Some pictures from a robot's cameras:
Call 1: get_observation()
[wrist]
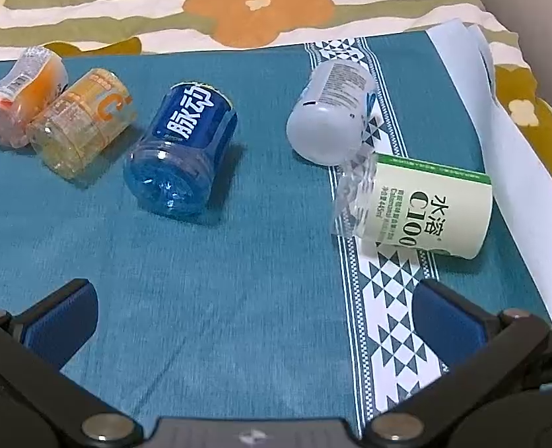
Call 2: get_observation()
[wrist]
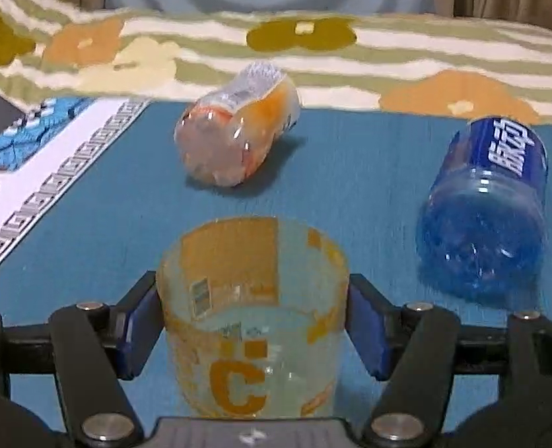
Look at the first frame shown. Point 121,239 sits 14 in from the camera.
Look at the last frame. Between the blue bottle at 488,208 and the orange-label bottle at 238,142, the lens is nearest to the blue bottle.
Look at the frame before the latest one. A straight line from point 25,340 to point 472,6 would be 37 in long.
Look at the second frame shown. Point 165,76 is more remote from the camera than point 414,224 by 27 in.
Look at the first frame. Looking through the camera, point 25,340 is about 4 in away.
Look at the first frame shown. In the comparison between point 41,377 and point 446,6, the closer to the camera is point 41,377.
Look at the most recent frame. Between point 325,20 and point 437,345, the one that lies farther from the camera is point 325,20.
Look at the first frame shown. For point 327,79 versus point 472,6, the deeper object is point 472,6.
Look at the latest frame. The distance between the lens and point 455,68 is 36 in.
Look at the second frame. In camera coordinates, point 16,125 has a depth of 17 in.
